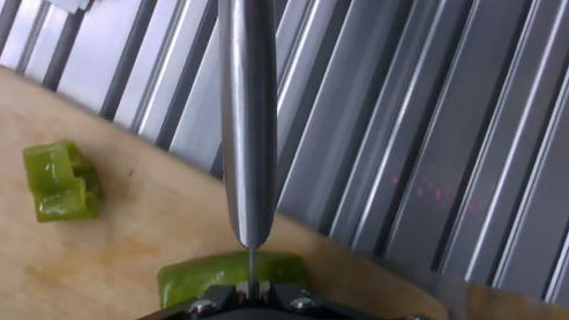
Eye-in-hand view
Taking point x=253, y=79 as the reference, point x=401, y=278 is farther away by 0.194 m.
Point x=546, y=237 is at a depth of 0.360 m.
Taking depth into account, point x=89, y=67 and point x=291, y=64 are 0.130 m apart.
From the lens, point x=374, y=136 is about 0.348 m away.
Point x=89, y=67 appears at a camera distance of 0.329 m.
